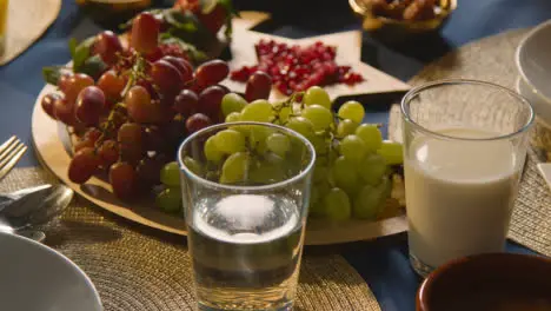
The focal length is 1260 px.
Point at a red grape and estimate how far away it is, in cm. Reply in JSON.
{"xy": [145, 33], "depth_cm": 100.0}
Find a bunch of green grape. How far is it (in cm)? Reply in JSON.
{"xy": [332, 143], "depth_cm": 91.5}
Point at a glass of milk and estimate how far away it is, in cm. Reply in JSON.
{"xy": [460, 167], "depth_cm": 83.3}
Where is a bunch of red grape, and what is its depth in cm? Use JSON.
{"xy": [138, 107], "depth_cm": 93.3}
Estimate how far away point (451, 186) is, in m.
0.83
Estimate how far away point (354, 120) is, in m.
0.95
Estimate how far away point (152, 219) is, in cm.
91.5
